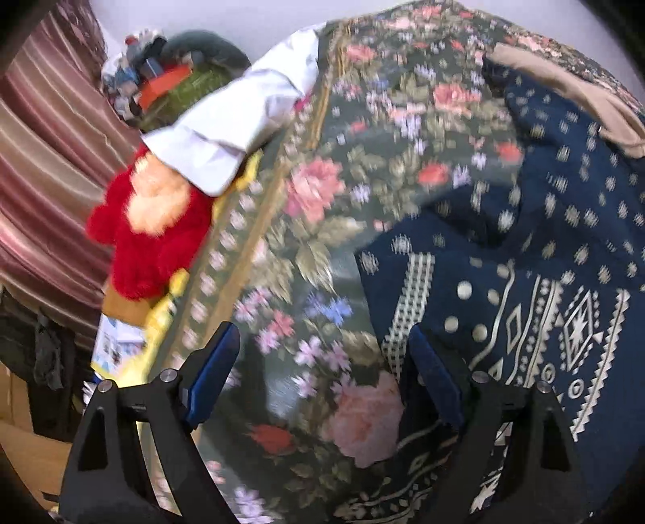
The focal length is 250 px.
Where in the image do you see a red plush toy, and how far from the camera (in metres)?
[153, 242], 0.260 metres

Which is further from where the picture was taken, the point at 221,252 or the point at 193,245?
the point at 193,245

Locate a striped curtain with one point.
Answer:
(48, 161)

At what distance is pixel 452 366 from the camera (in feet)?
0.240

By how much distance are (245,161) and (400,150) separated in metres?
0.182

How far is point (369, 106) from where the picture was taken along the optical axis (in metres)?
0.227

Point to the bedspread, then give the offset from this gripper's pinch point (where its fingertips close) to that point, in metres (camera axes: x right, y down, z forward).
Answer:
(323, 193), offset (0.000, -0.082, 0.042)

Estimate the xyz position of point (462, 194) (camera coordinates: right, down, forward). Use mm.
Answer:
(82, -38, 127)

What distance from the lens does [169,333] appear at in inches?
5.48

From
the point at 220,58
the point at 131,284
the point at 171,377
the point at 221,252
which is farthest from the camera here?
the point at 220,58

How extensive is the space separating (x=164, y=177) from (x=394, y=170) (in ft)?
0.940

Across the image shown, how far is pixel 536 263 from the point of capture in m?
0.105

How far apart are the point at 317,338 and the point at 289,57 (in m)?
0.478

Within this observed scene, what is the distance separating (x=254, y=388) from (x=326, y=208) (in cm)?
12.2

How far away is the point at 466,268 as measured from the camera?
0.390 feet

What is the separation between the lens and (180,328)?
0.137 m

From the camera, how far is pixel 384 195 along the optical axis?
16.0 cm

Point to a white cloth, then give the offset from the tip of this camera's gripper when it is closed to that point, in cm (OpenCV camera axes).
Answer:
(242, 121), offset (-11.1, -22.4, 15.8)

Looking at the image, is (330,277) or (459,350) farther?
(330,277)

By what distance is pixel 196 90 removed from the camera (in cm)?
90.3

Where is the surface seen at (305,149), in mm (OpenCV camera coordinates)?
(-17, -103, 217)
